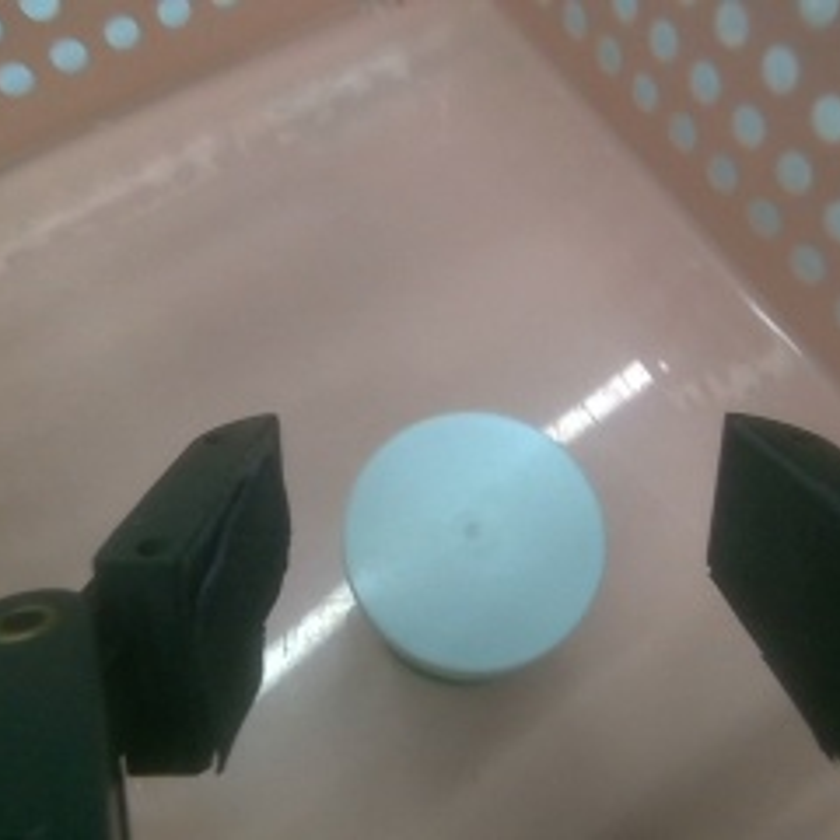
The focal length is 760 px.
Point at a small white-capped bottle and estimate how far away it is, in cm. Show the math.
Location: (474, 544)
Opposite edges: (474, 414), (474, 677)
Size in the image = 677 - 414 = 263 px
Physical size ≈ 4.1 cm
Distance = focal length · physical size / size in the image = 760 · 4.1 / 263 = 11.8 cm
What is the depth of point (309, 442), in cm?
18.3
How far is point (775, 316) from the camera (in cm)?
18.9
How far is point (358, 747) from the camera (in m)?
0.159
